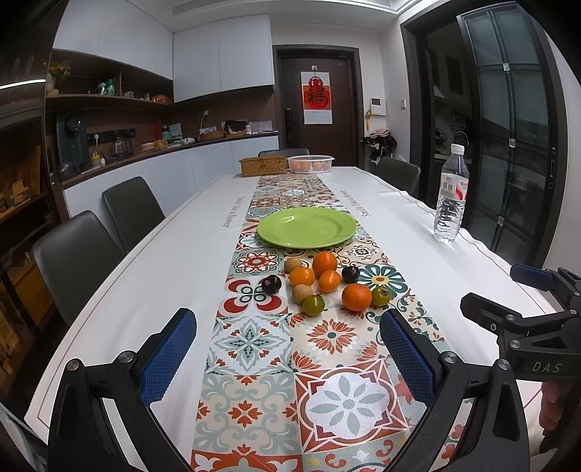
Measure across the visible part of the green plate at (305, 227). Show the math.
Real size ≈ 21.4 cm
Opposite edges: (257, 228), (356, 228)
Apparent size = 356 - 257 = 99 px
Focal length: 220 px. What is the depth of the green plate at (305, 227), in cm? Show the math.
Depth = focal length * real size / apparent size = 220 * 21.4 / 99 = 47.6 cm
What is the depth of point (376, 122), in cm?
211.0
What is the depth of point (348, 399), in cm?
17.2
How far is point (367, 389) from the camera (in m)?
0.178
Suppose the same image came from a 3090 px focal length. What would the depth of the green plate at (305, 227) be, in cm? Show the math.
Depth = focal length * real size / apparent size = 3090 * 21.4 / 99 = 667.9 cm
